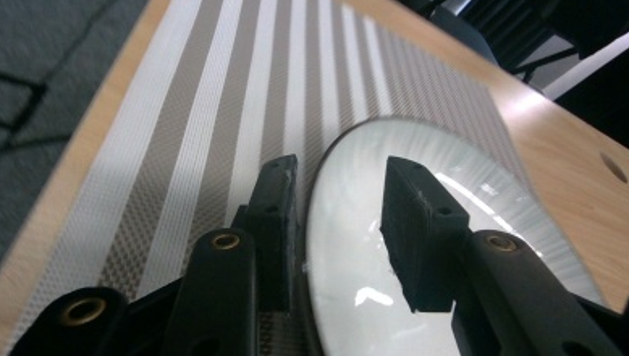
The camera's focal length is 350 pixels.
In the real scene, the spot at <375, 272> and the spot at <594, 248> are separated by 24.9 cm, point to point.
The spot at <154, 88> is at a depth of 15.1 cm.
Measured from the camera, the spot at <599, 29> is 84.6 cm away.
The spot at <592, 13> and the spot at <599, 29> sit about 5.9 cm from each other.
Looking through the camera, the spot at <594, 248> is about 29.4 cm away.
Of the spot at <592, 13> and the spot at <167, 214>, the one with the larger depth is the spot at <592, 13>.
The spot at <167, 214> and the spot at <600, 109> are 165.9 cm apart.
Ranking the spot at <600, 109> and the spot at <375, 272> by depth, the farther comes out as the spot at <600, 109>.
